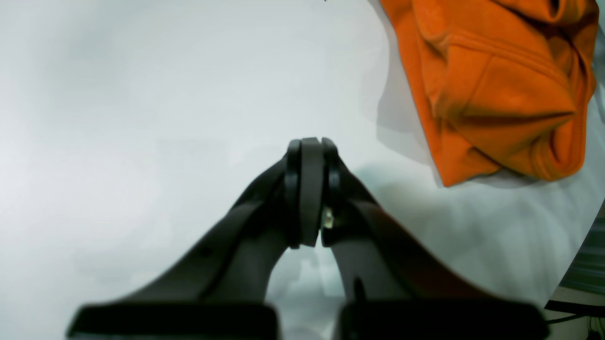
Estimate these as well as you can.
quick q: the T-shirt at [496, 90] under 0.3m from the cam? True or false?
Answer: True
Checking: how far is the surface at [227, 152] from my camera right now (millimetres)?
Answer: Somewhere near 170mm.
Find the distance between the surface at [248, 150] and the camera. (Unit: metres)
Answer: The camera is 0.173m from the surface at [248, 150].
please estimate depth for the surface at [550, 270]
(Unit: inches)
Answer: Approximately 7.8in.
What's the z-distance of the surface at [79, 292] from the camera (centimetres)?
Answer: Roughly 15.1cm.
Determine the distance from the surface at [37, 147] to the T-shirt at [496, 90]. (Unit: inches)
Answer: Looks like 10.5in.
